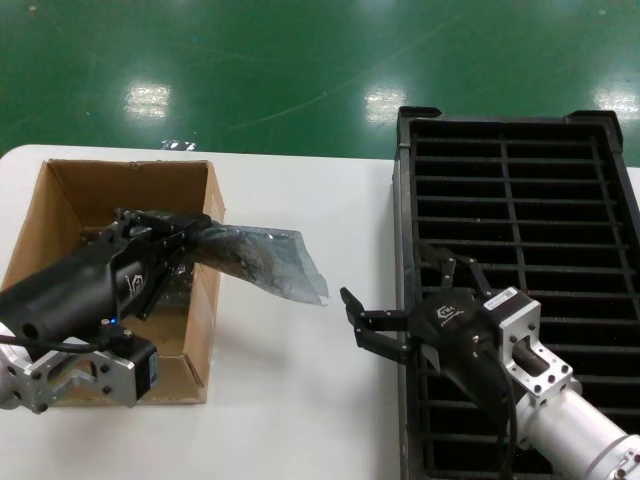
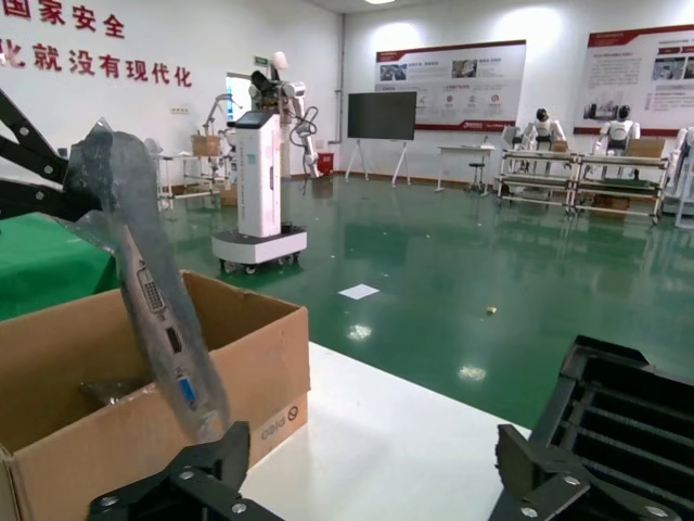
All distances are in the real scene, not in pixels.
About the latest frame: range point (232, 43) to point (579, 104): 504 cm
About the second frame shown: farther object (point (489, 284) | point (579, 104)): point (579, 104)
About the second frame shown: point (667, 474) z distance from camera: 32 cm
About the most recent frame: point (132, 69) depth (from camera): 558 cm
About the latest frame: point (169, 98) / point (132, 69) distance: 55 cm
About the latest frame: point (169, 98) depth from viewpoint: 592 cm
